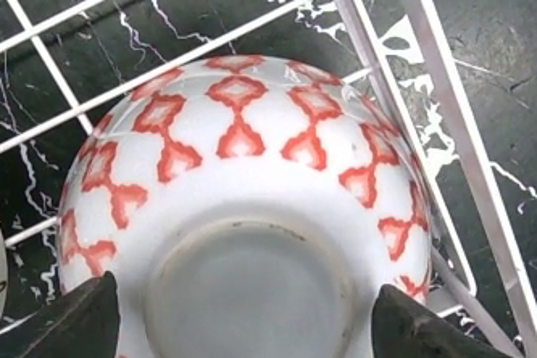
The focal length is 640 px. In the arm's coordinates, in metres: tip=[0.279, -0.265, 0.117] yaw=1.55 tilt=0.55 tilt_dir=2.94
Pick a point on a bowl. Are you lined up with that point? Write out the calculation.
Bowl: at (245, 192)
Spot straight below the gripper: (242, 292)
Error right in the picture ≈ 0.002 m
Error up in the picture ≈ 0.024 m
Picture right, in the arm's axes = (cos(yaw), sin(yaw)) = (cos(1.55), sin(1.55)) = (0.021, 1.000)
Picture up, in the arm's axes = (-sin(yaw), cos(yaw)) = (-1.000, 0.021)
Move = error right × picture right + error up × picture up = 0.002 × (0.021, 1.000) + 0.024 × (-1.000, 0.021) = (-0.024, 0.003) m
Goal = tip + move = (0.279, -0.265) + (-0.024, 0.003) = (0.255, -0.262) m
Length of the move = √((-0.024)² + 0.003²) = 0.024 m
Lined up (within 0.02 m)? 0.024 ≥ 0.02, so no
